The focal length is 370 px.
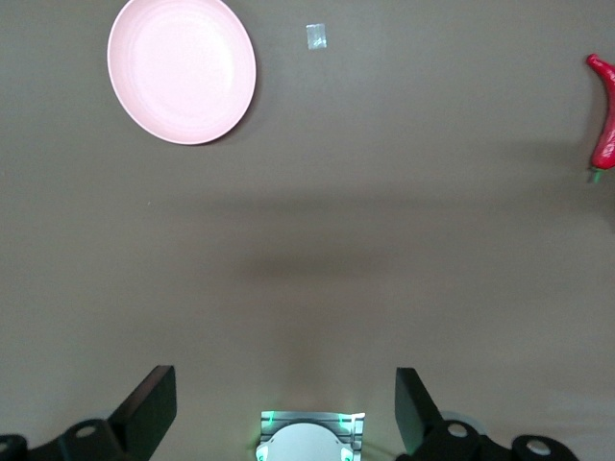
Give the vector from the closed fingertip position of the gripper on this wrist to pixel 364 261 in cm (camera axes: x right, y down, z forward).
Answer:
(9.7, -1.9, 43.1)

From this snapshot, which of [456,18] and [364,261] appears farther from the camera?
[364,261]

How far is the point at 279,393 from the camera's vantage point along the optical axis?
2.204 ft

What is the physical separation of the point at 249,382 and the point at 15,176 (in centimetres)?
50.3

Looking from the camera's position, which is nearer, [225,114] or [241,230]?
[225,114]

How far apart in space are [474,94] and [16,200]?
70.5cm

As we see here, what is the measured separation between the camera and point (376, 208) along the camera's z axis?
1.872ft

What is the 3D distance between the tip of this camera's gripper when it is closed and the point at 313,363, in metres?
0.515

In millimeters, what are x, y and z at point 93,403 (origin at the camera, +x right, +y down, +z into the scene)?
(-406, 317, 690)

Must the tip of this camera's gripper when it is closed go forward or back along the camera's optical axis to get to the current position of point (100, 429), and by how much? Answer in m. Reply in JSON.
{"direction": "back", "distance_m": 0.060}

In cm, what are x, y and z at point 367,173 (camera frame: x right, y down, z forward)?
(8.5, -9.1, 55.5)

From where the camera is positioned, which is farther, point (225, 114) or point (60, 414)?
point (60, 414)

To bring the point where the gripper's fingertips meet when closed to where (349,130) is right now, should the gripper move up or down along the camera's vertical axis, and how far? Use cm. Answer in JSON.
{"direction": "up", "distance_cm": 21.3}

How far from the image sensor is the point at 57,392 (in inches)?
26.90

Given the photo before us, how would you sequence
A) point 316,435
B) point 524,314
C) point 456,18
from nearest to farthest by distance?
point 456,18 < point 524,314 < point 316,435

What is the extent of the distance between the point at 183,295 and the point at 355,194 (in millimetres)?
328

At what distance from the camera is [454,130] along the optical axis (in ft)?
1.752

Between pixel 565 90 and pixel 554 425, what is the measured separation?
588 millimetres

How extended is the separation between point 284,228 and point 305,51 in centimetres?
25.4

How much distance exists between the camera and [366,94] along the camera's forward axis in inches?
20.58

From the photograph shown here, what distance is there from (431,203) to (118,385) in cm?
63.6

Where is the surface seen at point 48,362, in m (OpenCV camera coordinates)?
(-0.472, 0.231, 0.665)

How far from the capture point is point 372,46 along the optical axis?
19.84 inches

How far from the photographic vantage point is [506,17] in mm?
490

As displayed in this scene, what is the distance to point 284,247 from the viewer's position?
59.1 centimetres

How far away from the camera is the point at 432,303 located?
61.4 centimetres

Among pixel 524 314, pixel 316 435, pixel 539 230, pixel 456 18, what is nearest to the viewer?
pixel 456 18
